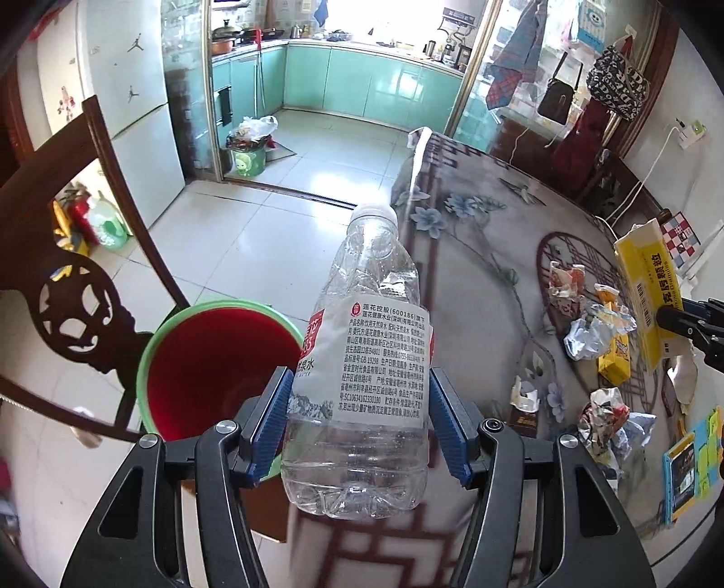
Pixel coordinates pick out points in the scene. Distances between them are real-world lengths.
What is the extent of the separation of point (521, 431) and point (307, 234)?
1283 millimetres

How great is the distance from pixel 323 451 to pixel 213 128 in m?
1.730

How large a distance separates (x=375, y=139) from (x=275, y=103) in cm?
107.4

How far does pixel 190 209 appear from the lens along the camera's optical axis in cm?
135.2

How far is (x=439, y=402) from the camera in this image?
0.096m

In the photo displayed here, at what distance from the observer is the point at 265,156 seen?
62.12 inches

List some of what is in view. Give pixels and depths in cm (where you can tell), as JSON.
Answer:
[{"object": "box", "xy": [643, 281]}, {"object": "carved dark wooden chair", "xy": [68, 308]}, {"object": "floral tablecloth", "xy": [475, 272], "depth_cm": 35.3}]

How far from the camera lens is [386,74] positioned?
1867 mm

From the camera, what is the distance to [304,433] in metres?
0.095

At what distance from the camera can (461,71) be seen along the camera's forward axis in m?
1.725

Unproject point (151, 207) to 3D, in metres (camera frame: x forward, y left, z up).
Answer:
(1.194, 1.163, 0.510)

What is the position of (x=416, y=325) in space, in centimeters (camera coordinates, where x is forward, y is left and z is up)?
(11.8, -2.5, -1.2)

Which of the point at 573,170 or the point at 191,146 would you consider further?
the point at 191,146

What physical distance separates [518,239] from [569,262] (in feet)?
0.455

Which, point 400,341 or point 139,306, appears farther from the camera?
point 139,306

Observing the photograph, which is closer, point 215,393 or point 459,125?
point 215,393

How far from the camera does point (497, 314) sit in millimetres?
320

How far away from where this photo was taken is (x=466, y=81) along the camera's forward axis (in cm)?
80.2
